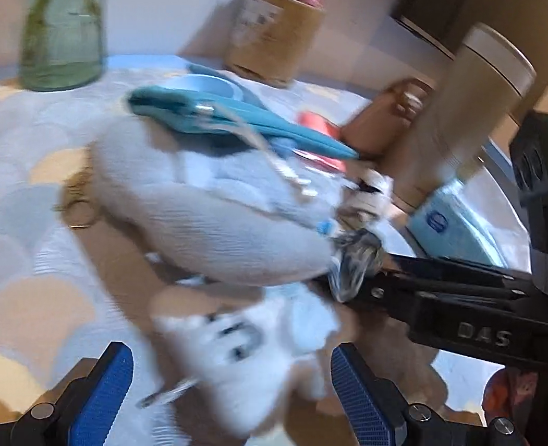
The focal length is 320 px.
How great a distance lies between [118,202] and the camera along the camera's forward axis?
12.8 cm

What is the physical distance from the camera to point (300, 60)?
14.15 inches

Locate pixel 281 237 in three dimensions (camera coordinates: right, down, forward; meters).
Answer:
(0.003, 0.005, 0.113)

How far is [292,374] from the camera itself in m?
0.147

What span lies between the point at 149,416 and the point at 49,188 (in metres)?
0.140

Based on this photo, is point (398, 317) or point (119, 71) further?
point (119, 71)

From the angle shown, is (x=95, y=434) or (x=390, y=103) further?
(x=390, y=103)

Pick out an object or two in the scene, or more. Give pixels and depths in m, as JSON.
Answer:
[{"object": "plush", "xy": [202, 221], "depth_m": 0.113}, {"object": "tall cylinder", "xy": [467, 106], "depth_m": 0.227}, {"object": "pouch", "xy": [223, 120], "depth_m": 0.127}]

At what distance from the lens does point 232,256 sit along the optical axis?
108 millimetres

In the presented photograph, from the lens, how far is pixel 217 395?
0.411 feet

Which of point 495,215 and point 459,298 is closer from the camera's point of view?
point 459,298

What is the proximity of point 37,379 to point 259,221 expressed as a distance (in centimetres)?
11.4

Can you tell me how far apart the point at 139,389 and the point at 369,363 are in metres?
0.128

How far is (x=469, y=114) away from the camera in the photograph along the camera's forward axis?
22.9cm

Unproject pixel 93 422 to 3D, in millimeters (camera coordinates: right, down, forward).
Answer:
(-48, 54, 64)

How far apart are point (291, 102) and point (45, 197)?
270 mm

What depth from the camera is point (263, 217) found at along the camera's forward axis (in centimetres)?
11.8

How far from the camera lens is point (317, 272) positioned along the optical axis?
0.372 feet
